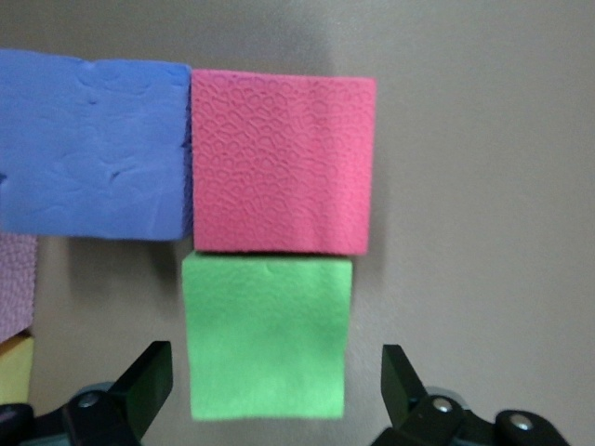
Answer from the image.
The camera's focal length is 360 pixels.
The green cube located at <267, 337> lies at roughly 0.133 m from the camera.
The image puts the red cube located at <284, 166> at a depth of 0.119 m.
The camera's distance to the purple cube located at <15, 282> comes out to 0.163 m.
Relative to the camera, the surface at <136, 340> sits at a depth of 0.185 m.
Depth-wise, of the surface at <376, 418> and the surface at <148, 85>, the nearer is the surface at <148, 85>.
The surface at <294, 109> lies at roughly 0.116 m from the camera.
